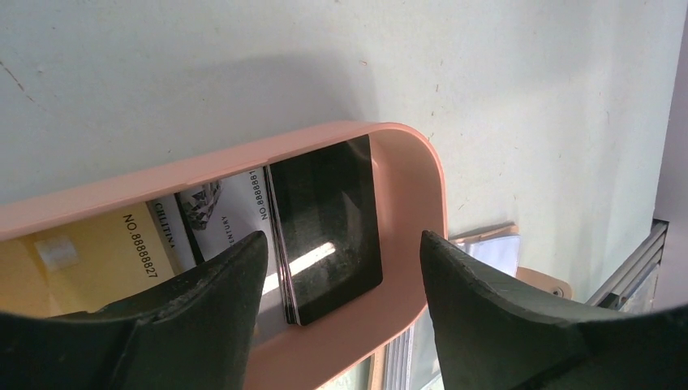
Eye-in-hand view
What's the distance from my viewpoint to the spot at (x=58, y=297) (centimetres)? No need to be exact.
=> ~10 centimetres
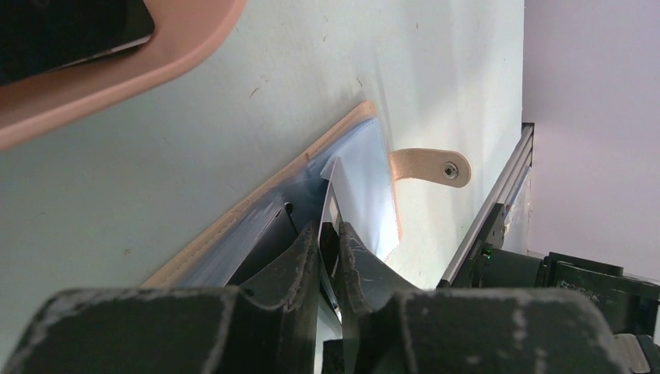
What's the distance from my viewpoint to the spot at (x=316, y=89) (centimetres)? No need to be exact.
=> ~15 centimetres
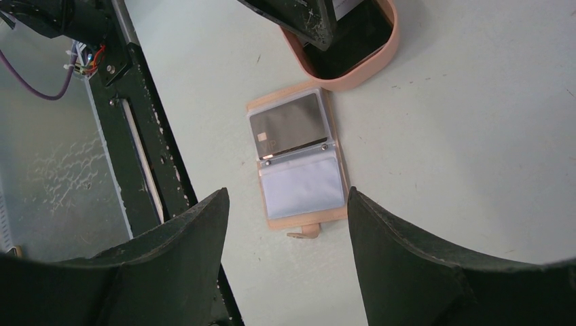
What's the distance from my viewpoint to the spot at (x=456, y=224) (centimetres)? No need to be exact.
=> ~26 centimetres
